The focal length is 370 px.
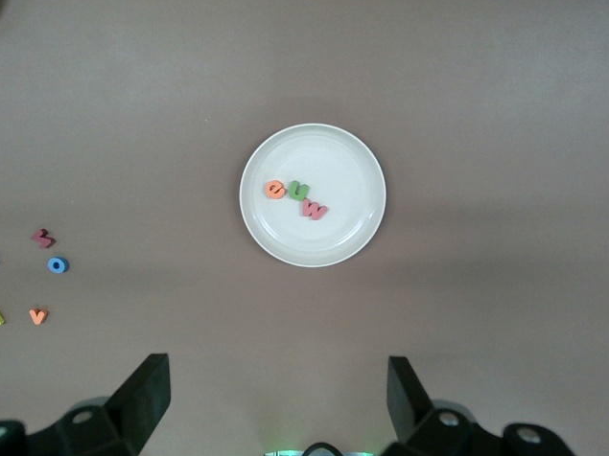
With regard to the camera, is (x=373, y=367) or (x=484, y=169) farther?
(x=373, y=367)

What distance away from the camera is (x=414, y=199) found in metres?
0.527

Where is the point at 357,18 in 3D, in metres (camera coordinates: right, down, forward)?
(0.067, -0.266, 0.468)

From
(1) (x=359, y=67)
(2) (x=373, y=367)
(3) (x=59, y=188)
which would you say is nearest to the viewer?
(1) (x=359, y=67)

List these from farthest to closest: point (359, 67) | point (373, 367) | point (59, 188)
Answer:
point (373, 367), point (59, 188), point (359, 67)

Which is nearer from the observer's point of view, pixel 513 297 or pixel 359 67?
pixel 359 67

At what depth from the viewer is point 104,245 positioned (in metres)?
0.556

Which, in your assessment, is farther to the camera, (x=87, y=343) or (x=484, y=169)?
(x=87, y=343)

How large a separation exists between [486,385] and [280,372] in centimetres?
34.1

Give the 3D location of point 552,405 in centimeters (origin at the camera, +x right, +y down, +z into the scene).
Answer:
(41.5, 29.7, 61.1)

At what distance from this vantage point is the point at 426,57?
478 mm

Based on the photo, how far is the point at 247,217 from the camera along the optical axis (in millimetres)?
516

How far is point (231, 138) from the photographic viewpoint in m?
0.511

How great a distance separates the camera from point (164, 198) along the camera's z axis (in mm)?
535

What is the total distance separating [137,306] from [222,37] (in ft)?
1.361

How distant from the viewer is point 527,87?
48.5 centimetres

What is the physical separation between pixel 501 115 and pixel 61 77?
0.591 metres

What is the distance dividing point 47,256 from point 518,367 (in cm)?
76.2

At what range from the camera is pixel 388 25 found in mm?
470

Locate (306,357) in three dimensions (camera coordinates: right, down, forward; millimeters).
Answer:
(3, 211, 600)

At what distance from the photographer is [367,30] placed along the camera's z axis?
1.547 ft

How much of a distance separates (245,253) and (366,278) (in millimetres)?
185

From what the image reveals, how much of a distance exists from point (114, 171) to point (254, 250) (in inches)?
8.99
